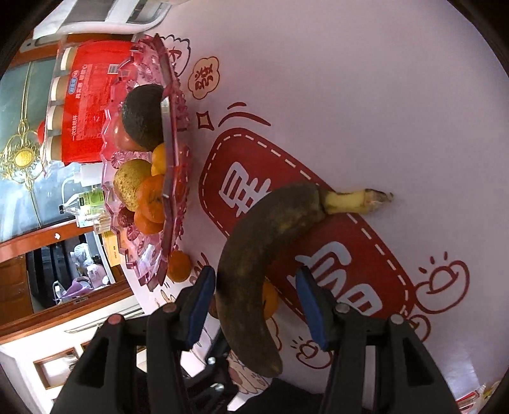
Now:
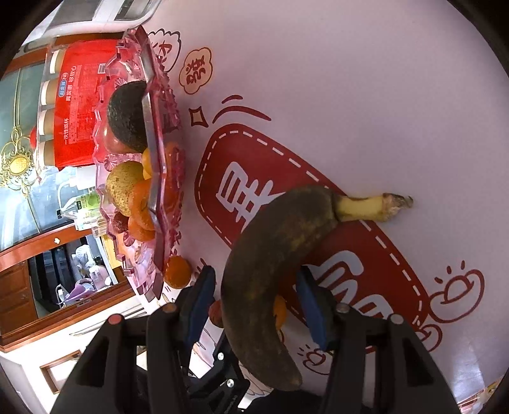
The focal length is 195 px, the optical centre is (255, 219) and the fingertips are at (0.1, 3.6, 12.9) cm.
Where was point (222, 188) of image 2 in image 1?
[225, 186]
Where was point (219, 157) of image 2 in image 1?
[223, 157]
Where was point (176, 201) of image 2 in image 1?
[183, 195]
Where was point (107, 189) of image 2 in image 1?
[114, 185]
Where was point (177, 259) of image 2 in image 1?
[178, 254]
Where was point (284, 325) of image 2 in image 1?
[276, 314]
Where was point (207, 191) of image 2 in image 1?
[211, 189]
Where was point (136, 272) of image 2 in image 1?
[138, 266]
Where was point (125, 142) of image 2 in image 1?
[136, 140]
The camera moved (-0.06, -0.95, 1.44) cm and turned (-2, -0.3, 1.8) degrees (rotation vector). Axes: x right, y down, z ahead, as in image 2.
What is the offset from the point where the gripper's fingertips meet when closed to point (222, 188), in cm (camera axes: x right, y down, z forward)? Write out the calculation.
Same point in image 1: (225, 186)
Lens distortion: small
Corrected for the turn = (225, 186) rotated by (2, 0.3, -1.8) degrees = (225, 180)
Shift in y = 180 - 188 = -8 px, too small to triangulate
Estimated depth ≈ 15.2 cm
Right of the camera = (x - centre x) * depth / focal length = (222 - 255) * 15.2 / 195 = -2.6 cm
Down from the camera = (y - centre y) * depth / focal length = (188 - 219) * 15.2 / 195 = -2.4 cm
Offset = (right, down, depth) - fingertips = (-2.6, -2.4, 15.2) - (0.1, 3.6, 12.9) = (-2.7, -6.0, 2.3) cm
Between the fingers? no
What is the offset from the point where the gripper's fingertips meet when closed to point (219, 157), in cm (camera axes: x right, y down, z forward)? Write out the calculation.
Same point in image 1: (223, 157)
Lens distortion: small
Corrected for the turn = (223, 157) rotated by (2, 0.3, -1.8) degrees = (222, 151)
Shift in y = 151 - 157 = -6 px, too small to triangulate
Estimated depth ≈ 14.5 cm
Right of the camera ≈ -2.8 cm
Down from the camera ≈ -4.9 cm
Offset = (right, down, depth) - fingertips = (-2.8, -4.9, 14.5) - (0.1, 3.6, 12.9) = (-2.9, -8.5, 1.6) cm
Between the fingers? no
